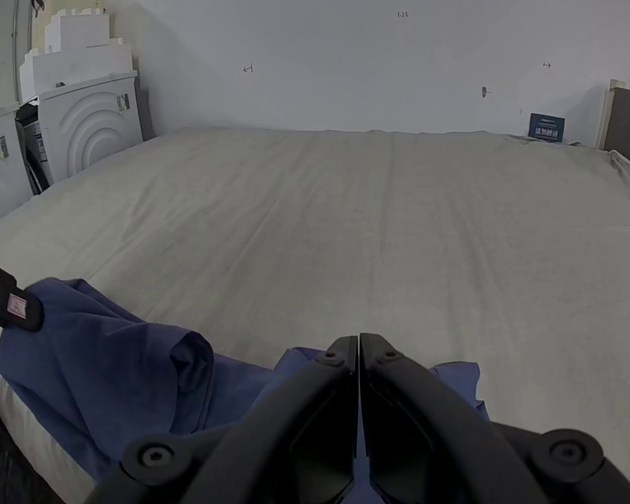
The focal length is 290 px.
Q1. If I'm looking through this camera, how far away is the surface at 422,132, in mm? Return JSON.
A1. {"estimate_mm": 1009}

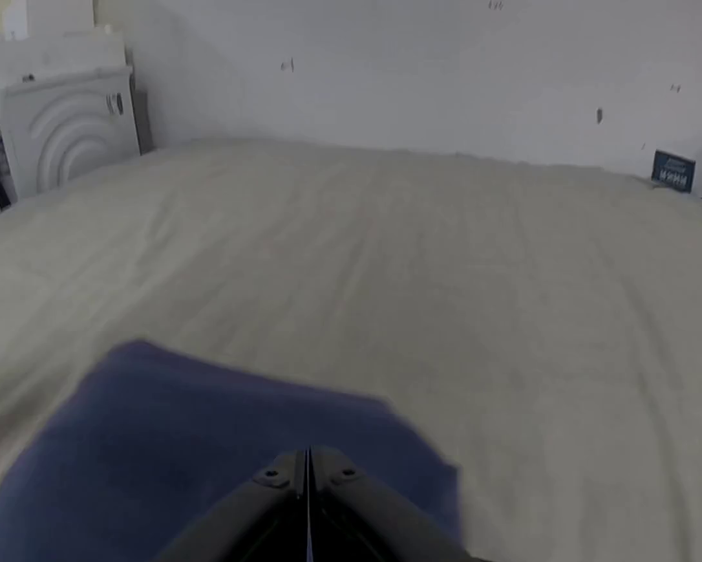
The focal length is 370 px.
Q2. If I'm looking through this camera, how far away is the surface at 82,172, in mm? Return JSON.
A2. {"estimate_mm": 936}

